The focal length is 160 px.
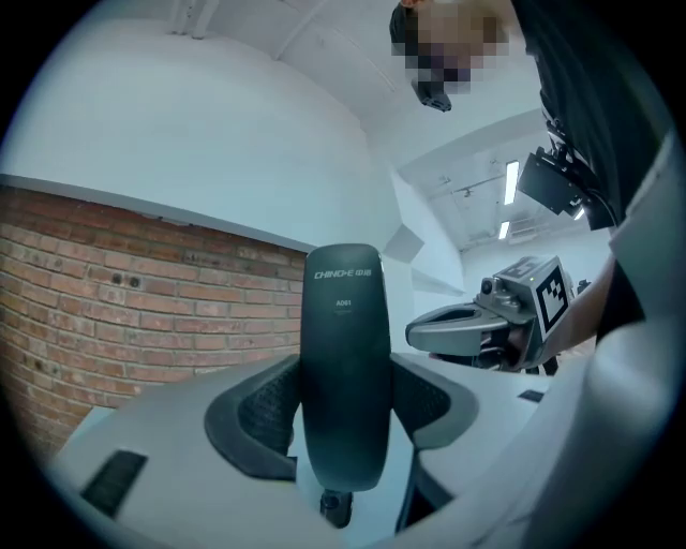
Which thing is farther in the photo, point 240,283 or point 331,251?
point 240,283

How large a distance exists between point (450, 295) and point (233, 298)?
405.9cm

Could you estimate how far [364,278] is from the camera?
10.5cm

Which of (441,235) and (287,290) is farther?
(441,235)

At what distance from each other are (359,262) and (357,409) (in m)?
0.10

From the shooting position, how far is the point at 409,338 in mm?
159

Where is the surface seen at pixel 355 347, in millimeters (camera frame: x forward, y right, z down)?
(97, 8, 46)

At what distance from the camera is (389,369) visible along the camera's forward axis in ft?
0.31

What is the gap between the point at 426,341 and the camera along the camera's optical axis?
148 millimetres

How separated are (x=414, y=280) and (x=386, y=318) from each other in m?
1.77

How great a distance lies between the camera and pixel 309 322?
10.3cm

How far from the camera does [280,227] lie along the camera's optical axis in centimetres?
55.9

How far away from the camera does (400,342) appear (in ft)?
3.02

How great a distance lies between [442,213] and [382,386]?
3947 mm

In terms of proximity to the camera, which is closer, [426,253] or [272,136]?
[272,136]

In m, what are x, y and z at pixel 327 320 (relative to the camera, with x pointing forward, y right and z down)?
(0.101, -0.010, 0.029)

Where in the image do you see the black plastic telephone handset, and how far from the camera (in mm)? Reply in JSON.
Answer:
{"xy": [343, 323], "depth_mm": 100}

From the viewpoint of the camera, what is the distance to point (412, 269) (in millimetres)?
1360
